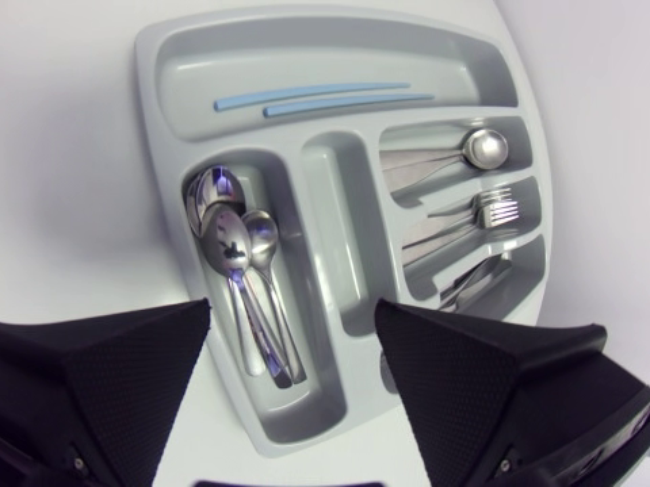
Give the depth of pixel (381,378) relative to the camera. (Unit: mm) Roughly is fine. About 198 millimeters
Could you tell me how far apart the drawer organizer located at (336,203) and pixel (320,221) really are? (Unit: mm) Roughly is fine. About 17 millimeters
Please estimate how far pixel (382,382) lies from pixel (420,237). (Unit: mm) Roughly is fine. About 125 millimeters
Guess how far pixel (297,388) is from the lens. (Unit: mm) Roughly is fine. About 207 millimeters
